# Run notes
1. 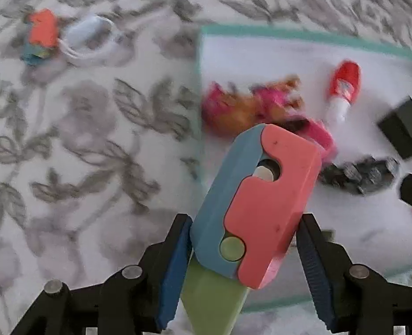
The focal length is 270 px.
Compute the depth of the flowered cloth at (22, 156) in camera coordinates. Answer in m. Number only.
0.208
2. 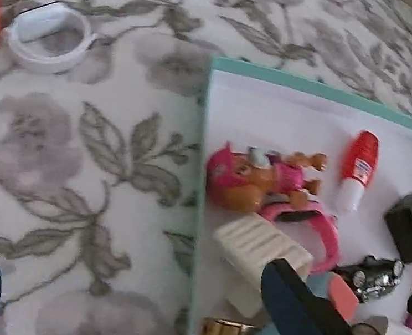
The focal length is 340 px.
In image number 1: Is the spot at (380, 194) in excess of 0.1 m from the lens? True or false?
true
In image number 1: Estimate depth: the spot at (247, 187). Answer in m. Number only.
0.108
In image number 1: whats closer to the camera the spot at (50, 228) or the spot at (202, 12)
spot at (50, 228)
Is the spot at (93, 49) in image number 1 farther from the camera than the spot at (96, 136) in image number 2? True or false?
true
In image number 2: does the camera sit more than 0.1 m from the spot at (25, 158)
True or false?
true
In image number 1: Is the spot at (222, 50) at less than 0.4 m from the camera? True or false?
true
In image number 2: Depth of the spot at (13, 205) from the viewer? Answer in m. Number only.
0.175
